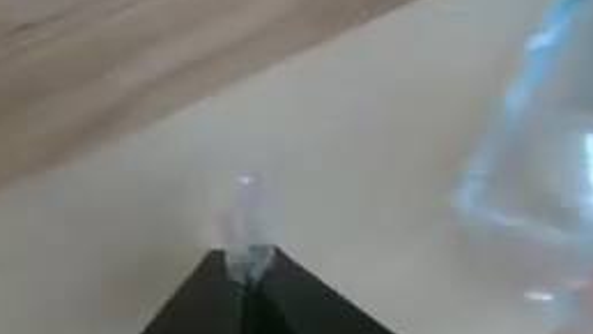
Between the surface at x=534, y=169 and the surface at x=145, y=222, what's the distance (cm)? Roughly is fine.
Approximately 9 cm.

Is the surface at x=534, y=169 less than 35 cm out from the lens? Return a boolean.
True

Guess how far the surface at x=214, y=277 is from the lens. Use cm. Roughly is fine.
Approximately 9 cm.

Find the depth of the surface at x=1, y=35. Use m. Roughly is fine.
Approximately 0.10 m.

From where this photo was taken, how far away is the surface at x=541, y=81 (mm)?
Approximately 164 mm.

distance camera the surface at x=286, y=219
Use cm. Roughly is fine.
Approximately 13 cm.

